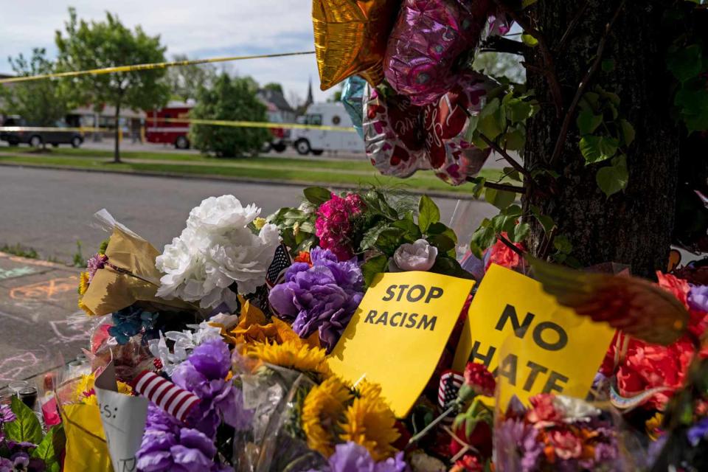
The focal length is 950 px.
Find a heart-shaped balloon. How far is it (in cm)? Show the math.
Location: (425, 132)
Edges: (366, 142), (483, 105)
Apparent size = √((483 − 366)² + (142 − 105)²) = 123 px
Physical size ≈ 42.0 cm
Depth = focal length × physical size / apparent size = 950 × 42.0 / 123 = 324.4 cm
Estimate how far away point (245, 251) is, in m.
2.73
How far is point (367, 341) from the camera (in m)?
2.50
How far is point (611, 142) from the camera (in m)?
2.58
